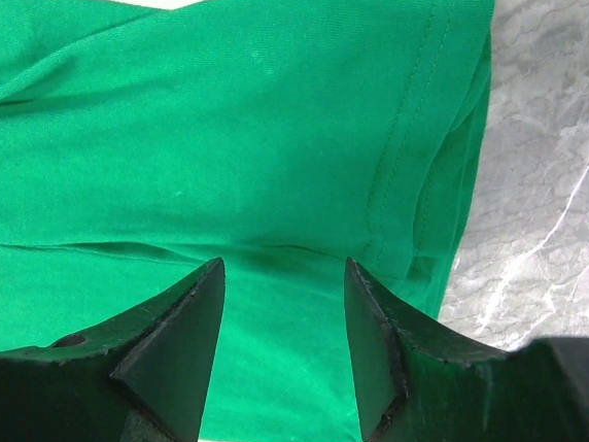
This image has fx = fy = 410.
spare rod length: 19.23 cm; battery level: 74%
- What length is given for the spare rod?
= The spare rod's length is given as 19.23 cm.
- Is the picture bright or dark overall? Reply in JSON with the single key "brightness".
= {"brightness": "bright"}
- What is the depth value of the spot at [413, 130] (metres)? Just the number.
= 0.154
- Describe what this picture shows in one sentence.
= Two dark gripper fingers reach in over a folded green cloth lying on a grey and white marbled surface.
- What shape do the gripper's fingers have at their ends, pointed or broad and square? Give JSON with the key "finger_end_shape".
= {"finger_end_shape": "pointed"}
